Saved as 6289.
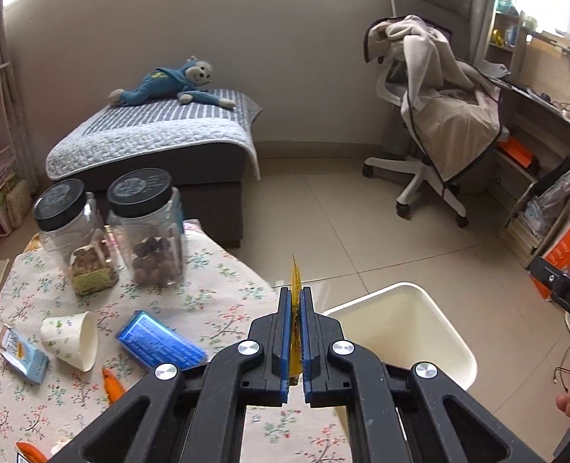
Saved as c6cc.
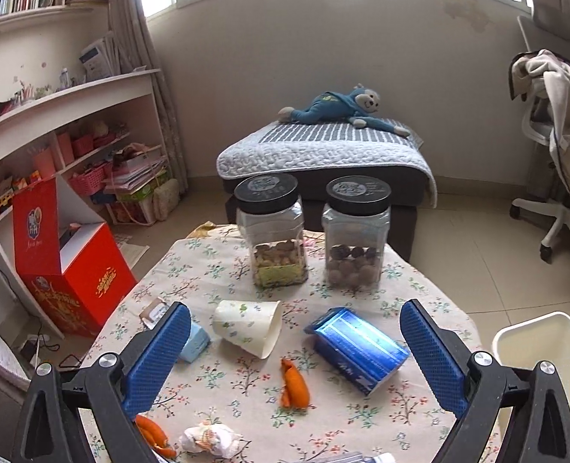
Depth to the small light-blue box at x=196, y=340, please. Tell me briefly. 32.4 cm.
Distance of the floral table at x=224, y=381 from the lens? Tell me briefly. Somewhere near 29.6 cm.
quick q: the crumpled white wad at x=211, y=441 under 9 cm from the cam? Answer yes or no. No.
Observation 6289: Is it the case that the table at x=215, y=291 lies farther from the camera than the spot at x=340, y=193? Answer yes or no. No.
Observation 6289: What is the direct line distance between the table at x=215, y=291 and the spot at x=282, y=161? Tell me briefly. It's about 98.2 cm.
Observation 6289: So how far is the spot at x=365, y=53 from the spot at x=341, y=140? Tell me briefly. Estimated: 52.0 cm.
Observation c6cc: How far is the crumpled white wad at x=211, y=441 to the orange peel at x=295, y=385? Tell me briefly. I'd say 11.7 cm.
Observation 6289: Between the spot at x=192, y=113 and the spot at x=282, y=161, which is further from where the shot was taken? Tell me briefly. That would be the spot at x=282, y=161.
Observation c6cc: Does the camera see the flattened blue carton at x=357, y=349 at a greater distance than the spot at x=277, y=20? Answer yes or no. No.
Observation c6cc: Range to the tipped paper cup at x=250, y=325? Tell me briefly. The camera is 31.7 cm from the tipped paper cup at x=250, y=325.
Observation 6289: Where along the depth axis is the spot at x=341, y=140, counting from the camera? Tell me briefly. Roughly 132.1 cm from the viewpoint.
